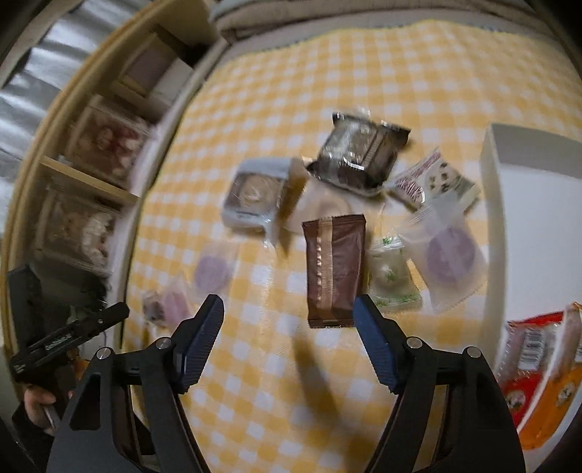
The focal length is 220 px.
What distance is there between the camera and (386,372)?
65mm

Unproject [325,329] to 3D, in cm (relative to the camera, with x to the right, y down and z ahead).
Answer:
(3.2, 7.3, 17.1)

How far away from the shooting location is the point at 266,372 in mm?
183

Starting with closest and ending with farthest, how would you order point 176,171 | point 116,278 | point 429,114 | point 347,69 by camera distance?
point 429,114 → point 347,69 → point 176,171 → point 116,278

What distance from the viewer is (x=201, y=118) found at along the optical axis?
33.8cm

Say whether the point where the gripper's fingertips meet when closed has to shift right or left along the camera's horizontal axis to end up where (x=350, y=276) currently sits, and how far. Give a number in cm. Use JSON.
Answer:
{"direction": "right", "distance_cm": 4.7}

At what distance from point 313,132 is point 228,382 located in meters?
0.29

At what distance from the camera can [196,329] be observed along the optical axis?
0.08 meters

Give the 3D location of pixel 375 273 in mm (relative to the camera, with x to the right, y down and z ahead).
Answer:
(68, 26, 161)

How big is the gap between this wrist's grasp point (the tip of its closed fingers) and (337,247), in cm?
6.4

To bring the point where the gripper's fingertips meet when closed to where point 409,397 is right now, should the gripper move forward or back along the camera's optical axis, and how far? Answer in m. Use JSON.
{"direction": "back", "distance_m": 0.084}

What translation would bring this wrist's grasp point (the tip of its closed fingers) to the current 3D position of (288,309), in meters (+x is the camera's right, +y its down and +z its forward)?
(0.002, 0.025, 0.061)

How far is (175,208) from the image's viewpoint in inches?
11.76

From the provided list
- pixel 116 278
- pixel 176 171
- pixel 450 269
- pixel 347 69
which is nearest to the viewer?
pixel 450 269

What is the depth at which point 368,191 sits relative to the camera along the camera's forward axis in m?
0.17

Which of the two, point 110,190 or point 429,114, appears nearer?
point 429,114

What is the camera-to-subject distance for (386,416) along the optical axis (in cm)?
12.3

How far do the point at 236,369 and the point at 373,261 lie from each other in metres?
0.17

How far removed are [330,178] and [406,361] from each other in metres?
0.16

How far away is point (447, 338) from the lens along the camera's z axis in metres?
0.12

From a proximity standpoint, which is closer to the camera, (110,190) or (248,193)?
(248,193)

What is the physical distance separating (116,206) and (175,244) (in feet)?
0.99

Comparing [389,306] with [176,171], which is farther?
[176,171]

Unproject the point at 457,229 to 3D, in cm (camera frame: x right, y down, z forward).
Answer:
(12.5, -0.7, 12.8)

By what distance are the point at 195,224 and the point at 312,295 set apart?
180 mm

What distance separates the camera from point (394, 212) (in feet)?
0.55

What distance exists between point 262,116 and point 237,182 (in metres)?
0.12
